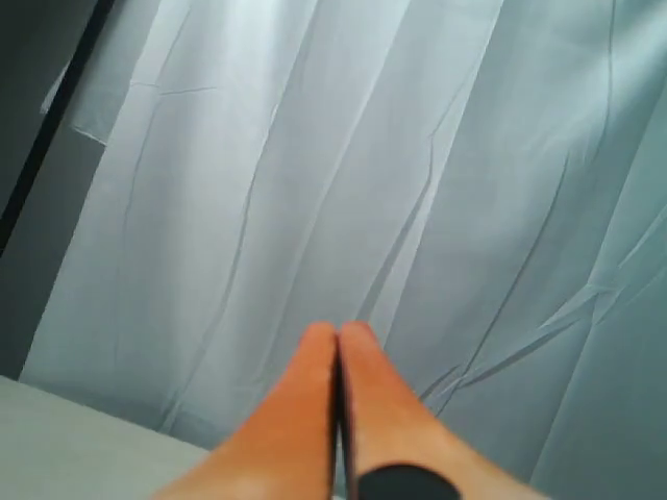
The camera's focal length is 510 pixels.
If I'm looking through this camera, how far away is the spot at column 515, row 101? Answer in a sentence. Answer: From the lens, the spot at column 515, row 101 is about 70.4 centimetres away.
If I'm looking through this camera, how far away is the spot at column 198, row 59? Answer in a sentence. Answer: From the lens, the spot at column 198, row 59 is about 69.9 centimetres away.
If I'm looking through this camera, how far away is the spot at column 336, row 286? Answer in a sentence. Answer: From the lens, the spot at column 336, row 286 is about 71.2 centimetres away.
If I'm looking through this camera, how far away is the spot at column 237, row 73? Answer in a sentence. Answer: From the lens, the spot at column 237, row 73 is about 69.9 centimetres away.
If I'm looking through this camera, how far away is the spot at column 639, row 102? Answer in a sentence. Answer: From the lens, the spot at column 639, row 102 is about 70.2 centimetres away.
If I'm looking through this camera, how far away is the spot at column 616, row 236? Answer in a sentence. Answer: From the lens, the spot at column 616, row 236 is about 70.8 centimetres away.
